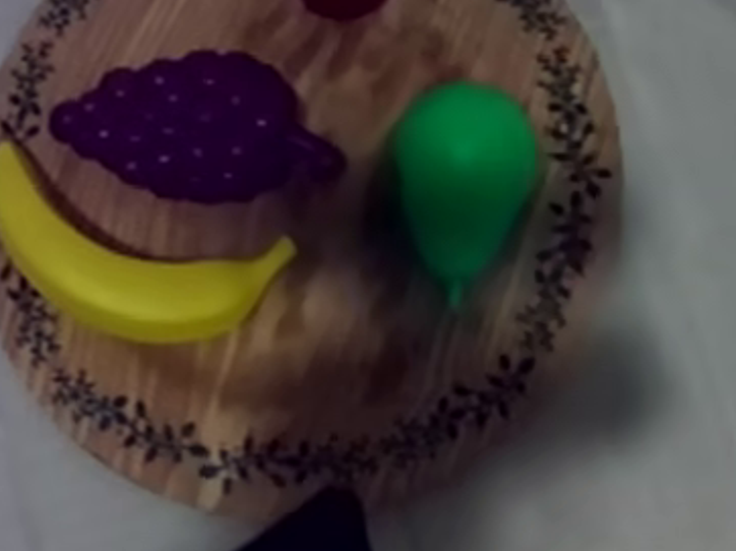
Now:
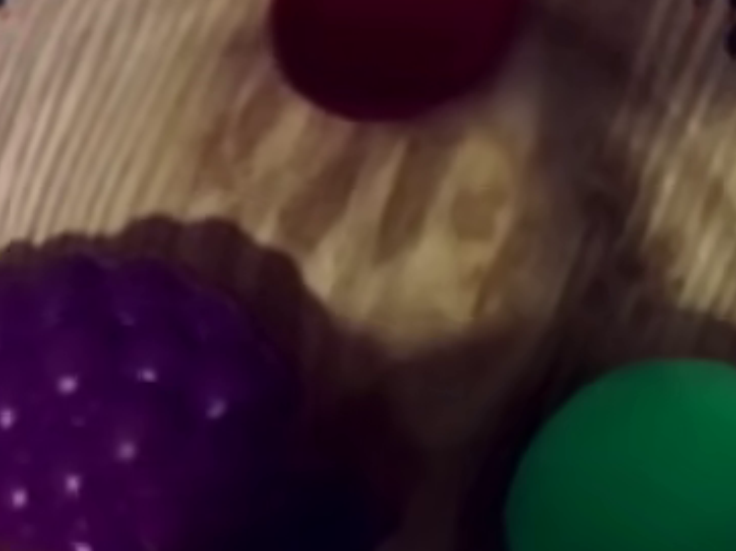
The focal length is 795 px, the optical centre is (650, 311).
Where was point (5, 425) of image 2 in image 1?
[156, 125]
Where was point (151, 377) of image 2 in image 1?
[235, 103]
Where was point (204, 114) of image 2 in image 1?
[248, 19]
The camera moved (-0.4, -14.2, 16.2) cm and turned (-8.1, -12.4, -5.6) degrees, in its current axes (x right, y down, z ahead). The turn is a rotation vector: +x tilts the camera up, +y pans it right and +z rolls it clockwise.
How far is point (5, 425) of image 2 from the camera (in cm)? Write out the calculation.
In image 1: (156, 125)
Lens distortion: too large to triangulate
Depth by eye ~ 10.5 cm
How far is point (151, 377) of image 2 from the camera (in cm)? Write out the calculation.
In image 1: (235, 103)
Lens distortion: too large to triangulate
Depth by eye ~ 11.5 cm
